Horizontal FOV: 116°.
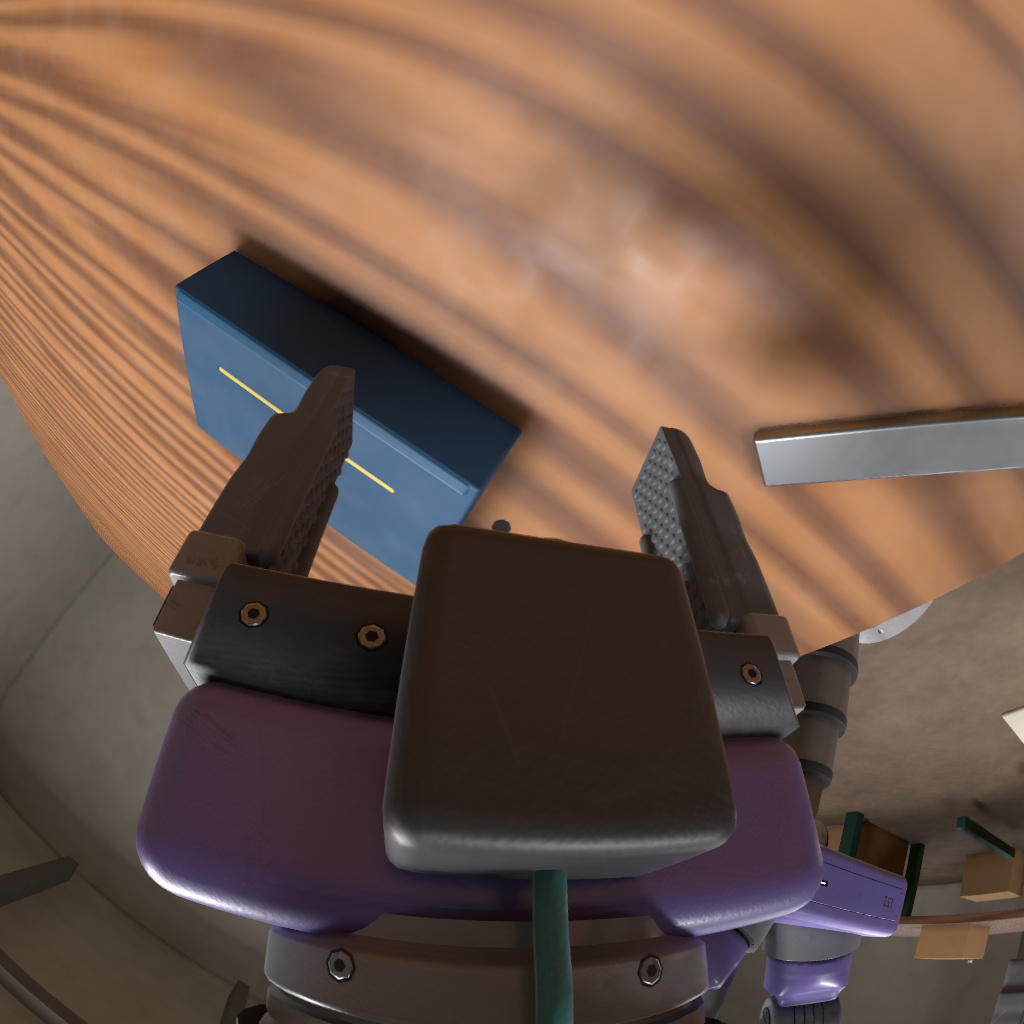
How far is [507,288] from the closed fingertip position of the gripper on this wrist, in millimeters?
92

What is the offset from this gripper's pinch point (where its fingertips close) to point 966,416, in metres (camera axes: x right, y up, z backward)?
(0.182, 0.013, 0.016)

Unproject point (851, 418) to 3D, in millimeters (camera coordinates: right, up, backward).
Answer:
(142, 39, -176)

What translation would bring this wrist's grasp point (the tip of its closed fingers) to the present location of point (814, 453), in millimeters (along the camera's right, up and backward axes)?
(132, 0, -33)

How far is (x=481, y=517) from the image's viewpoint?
346 mm

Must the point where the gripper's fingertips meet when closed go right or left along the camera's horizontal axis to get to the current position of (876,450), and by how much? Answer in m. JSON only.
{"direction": "right", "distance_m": 0.154}

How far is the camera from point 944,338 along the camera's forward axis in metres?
0.132

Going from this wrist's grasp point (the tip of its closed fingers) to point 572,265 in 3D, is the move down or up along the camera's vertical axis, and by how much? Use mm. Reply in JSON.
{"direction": "up", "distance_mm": 76}

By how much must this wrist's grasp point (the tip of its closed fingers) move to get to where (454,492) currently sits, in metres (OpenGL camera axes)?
(-0.026, -0.015, -0.094)

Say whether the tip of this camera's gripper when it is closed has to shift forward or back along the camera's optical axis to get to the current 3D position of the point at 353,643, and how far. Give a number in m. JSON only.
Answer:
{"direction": "back", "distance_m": 0.090}

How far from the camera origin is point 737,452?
0.218 m

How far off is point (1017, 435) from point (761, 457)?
11.9 cm

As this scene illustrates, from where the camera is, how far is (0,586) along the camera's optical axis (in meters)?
3.229

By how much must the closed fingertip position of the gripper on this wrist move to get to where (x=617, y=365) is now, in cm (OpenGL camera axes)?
(4.9, 4.0, -5.9)

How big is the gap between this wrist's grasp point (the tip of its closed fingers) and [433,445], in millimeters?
94

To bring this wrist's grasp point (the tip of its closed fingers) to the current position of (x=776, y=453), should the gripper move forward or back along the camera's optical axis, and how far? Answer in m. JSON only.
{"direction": "forward", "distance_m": 0.042}

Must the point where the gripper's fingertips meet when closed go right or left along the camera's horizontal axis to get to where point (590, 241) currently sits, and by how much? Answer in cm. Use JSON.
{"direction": "right", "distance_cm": 3.3}

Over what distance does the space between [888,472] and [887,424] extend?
0.024m

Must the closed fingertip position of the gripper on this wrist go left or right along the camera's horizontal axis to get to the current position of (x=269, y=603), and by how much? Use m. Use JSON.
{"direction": "left", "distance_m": 0.033}

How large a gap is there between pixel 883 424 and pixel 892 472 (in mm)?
24
